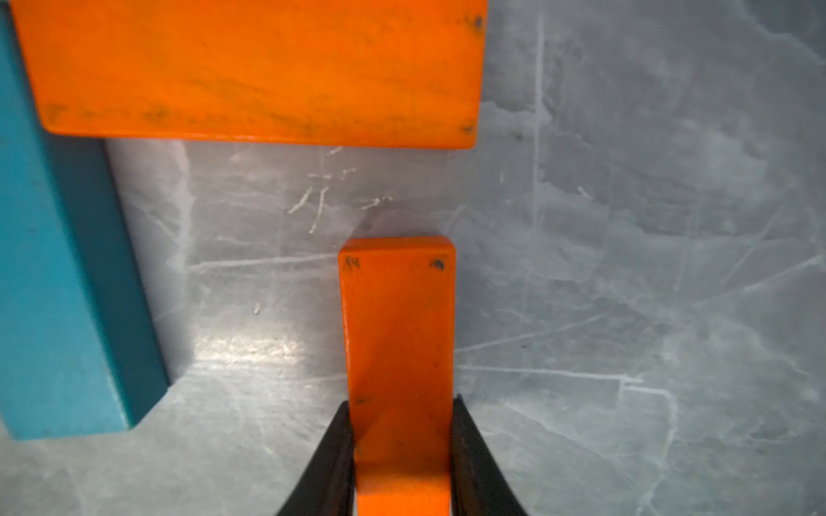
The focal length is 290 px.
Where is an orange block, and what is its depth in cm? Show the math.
Pixel: (397, 274)
Edges: (348, 376), (452, 376)
Size in pixels = 452 − 348 = 104 px
Real size ≈ 2.8 cm
Depth = focal length × real size ÷ size in pixels = 290 × 2.8 ÷ 104 = 7.8 cm
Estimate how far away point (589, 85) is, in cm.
8.0
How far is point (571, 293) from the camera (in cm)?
9.6
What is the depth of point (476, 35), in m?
0.06
